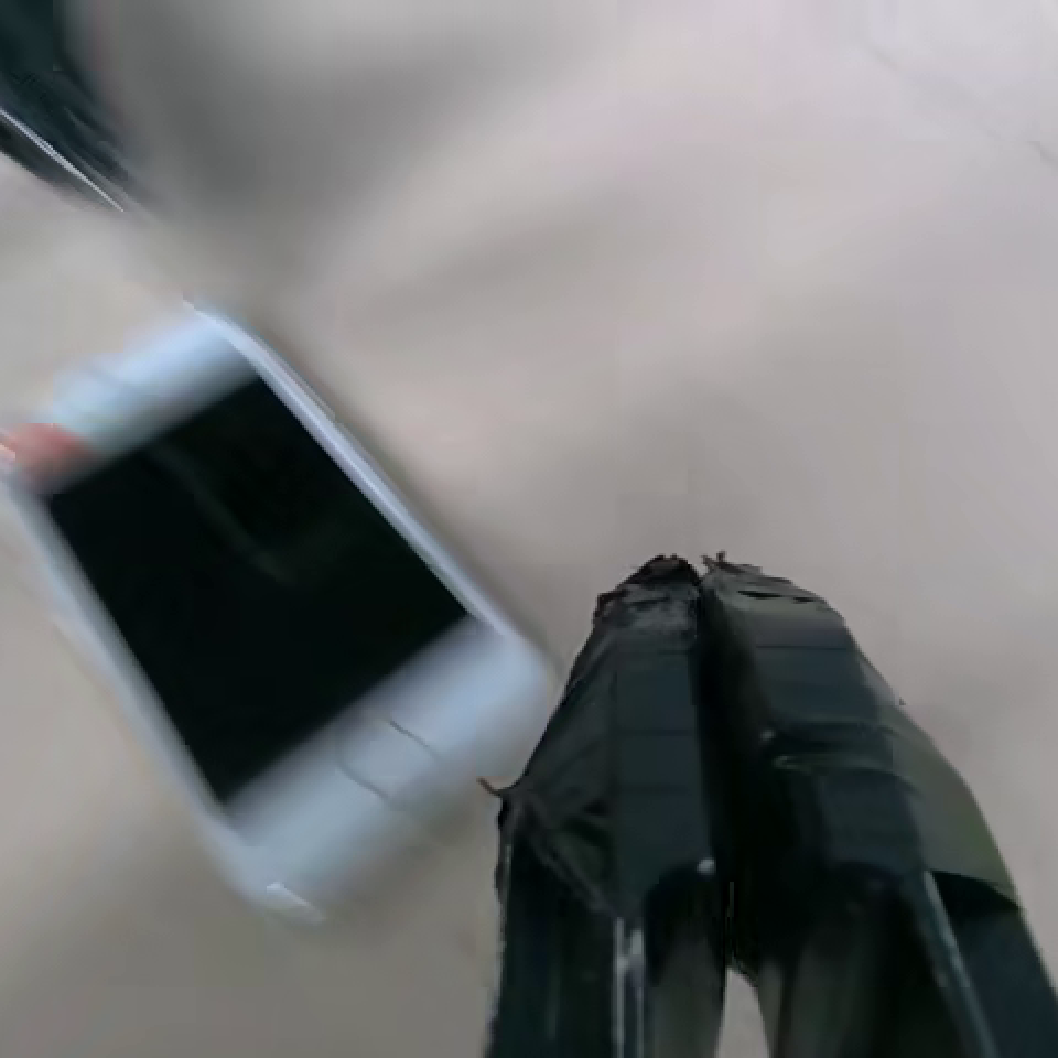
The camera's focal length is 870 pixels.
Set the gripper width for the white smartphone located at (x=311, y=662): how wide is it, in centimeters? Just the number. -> 6.1
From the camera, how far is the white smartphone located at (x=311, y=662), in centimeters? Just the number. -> 15.3
